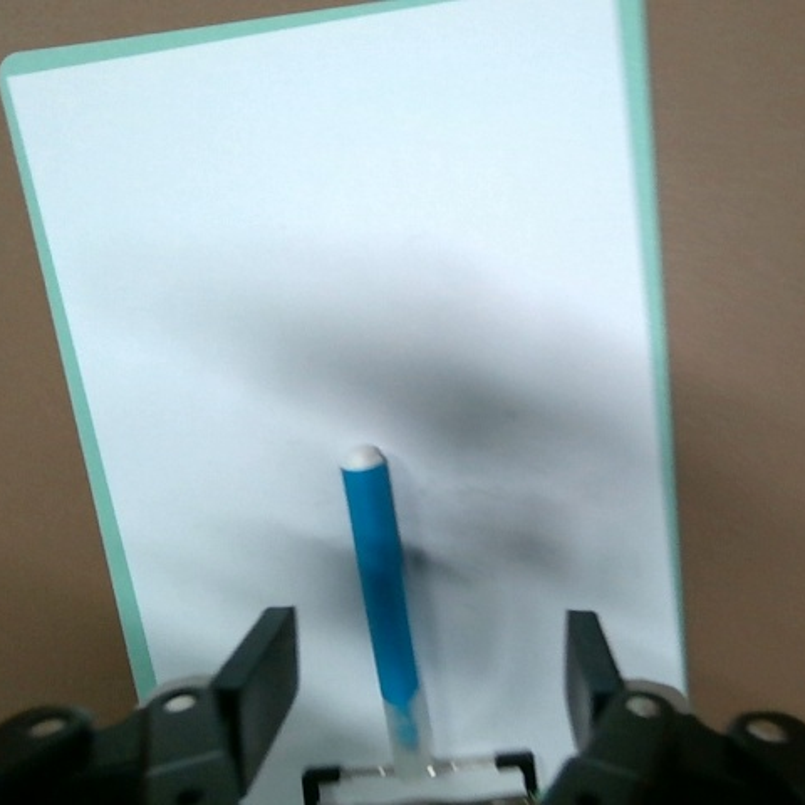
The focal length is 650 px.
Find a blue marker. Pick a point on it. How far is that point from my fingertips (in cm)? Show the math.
Where the fingertips would meet: at (436, 641), depth ~ 16.4 cm
Blue marker: at (379, 557), depth ~ 23.9 cm
Forward = object depth - fingertip depth = 23.9 - 16.4 = 7.5 cm
Right of the fingertips ~ -2.6 cm
Down from the fingertips ~ -0.4 cm
Straight-line distance = sqrt(forward**2 + right**2 + down**2) = sqrt(7.5**2 + (-2.6)**2 + (-0.4)**2) = 7.9 cm
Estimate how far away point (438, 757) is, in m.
0.26
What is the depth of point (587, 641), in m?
0.14
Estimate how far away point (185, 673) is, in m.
0.26
